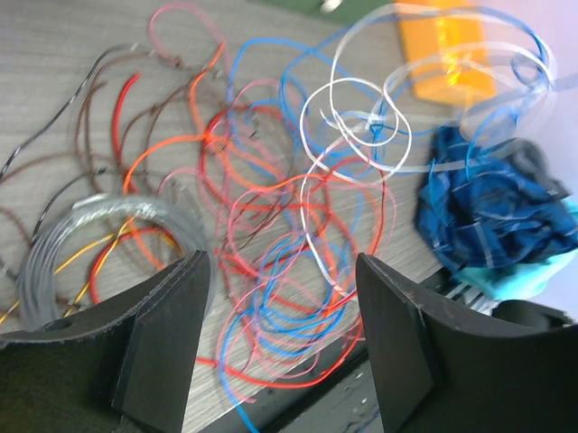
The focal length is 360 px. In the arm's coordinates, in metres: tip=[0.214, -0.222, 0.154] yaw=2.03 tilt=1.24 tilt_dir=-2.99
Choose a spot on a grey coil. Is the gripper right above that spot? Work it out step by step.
Grey coil: at (37, 281)
Where the gripper would land: (150, 280)
Offset right in the picture ~ -0.068 m
Offset up in the picture ~ -0.005 m
Picture right, in the arm's axes = (cos(yaw), sin(yaw)) = (cos(2.03), sin(2.03)) = (-0.443, 0.896)
Picture up, in the arm's axes = (-sin(yaw), cos(yaw)) = (-0.896, -0.443)
Move = offset right * picture right + offset up * picture up = -0.068 * (-0.443, 0.896) + (-0.005) * (-0.896, -0.443) = (0.035, -0.059) m
Target = tip + move = (0.214, -0.222) + (0.035, -0.059) = (0.249, -0.281) m
Distance to move = sqrt(0.035**2 + (-0.059)**2) = 0.069 m
Lined up (within 0.02 m)? 0.069 >= 0.02, so no
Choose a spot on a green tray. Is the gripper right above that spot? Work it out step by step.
Green tray: at (348, 13)
Where the gripper would land: (150, 280)
Offset right in the picture ~ 0.199 m
Offset up in the picture ~ 0.335 m
Picture right, in the arm's axes = (cos(yaw), sin(yaw)) = (cos(2.03), sin(2.03)) = (-0.443, 0.896)
Picture up, in the arm's axes = (-sin(yaw), cos(yaw)) = (-0.896, -0.443)
Move = offset right * picture right + offset up * picture up = 0.199 * (-0.443, 0.896) + 0.335 * (-0.896, -0.443) = (-0.388, 0.030) m
Target = tip + move = (0.214, -0.222) + (-0.388, 0.030) = (-0.174, -0.192) m
Distance to move = sqrt((-0.388)**2 + 0.030**2) = 0.389 m
Lined up (within 0.02 m)? 0.389 >= 0.02, so no
